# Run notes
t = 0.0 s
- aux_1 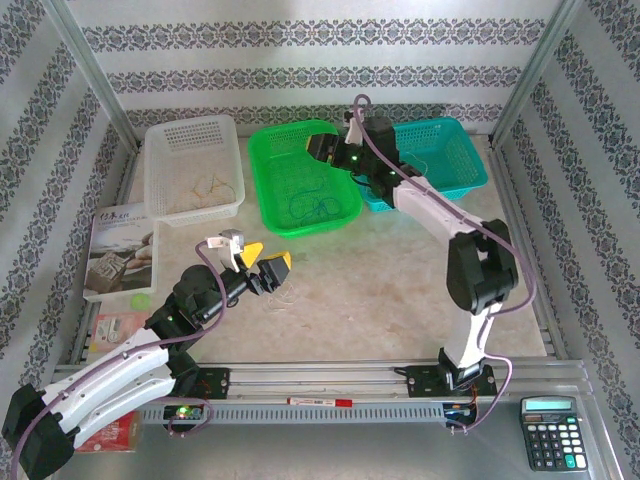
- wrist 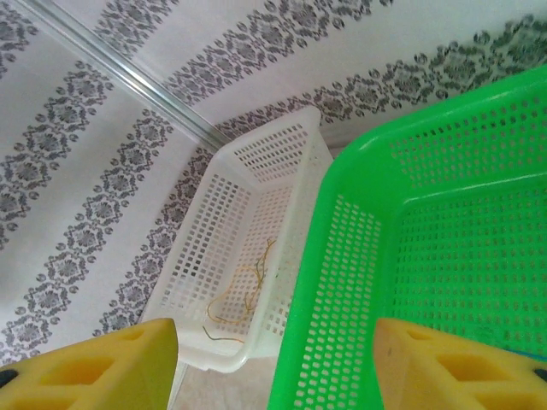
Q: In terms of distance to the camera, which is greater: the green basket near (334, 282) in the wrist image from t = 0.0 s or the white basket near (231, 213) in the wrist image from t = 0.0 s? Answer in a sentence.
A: For the green basket near (334, 282) in the wrist image from t = 0.0 s versus the white basket near (231, 213) in the wrist image from t = 0.0 s, the deeper object is the white basket.
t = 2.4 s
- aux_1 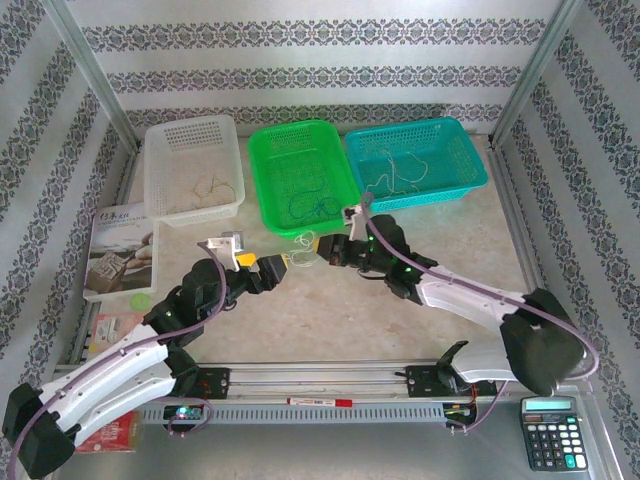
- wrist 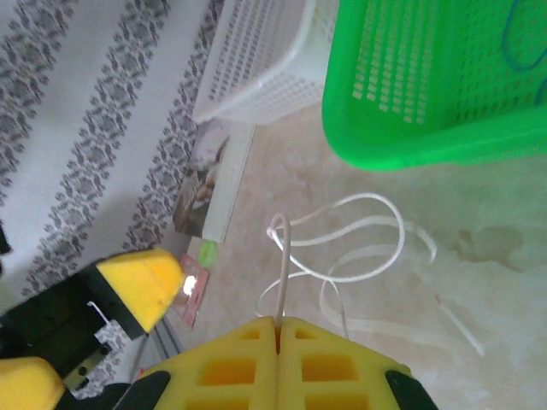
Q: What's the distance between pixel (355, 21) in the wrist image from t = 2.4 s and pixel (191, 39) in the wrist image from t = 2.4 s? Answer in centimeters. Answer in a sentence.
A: The distance separating pixel (355, 21) in the wrist image from t = 2.4 s and pixel (191, 39) in the wrist image from t = 2.4 s is roughly 49.8cm.
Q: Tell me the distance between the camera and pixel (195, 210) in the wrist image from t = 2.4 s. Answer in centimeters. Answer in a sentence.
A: Pixel (195, 210) in the wrist image from t = 2.4 s sits 56.0cm from the camera.
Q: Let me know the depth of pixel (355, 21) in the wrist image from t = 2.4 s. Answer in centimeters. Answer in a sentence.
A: By my estimate, pixel (355, 21) in the wrist image from t = 2.4 s is 25.0cm from the camera.
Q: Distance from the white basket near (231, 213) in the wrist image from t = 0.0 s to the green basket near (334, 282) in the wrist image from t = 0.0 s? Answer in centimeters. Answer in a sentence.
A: The green basket near (334, 282) in the wrist image from t = 0.0 s and the white basket near (231, 213) in the wrist image from t = 0.0 s sit about 31.7cm from each other.
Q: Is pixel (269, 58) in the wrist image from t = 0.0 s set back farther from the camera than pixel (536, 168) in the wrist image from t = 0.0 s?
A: Yes
